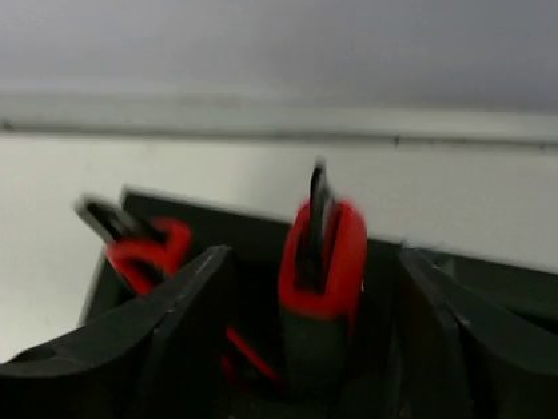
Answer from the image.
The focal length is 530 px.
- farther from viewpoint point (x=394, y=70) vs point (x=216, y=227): Point (x=394, y=70)
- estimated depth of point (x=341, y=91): 12.8 in
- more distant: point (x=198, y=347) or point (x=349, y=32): Point (x=349, y=32)
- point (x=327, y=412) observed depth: 6.5 in
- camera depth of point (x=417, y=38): 10.6 in
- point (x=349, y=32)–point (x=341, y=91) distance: 2.3 in
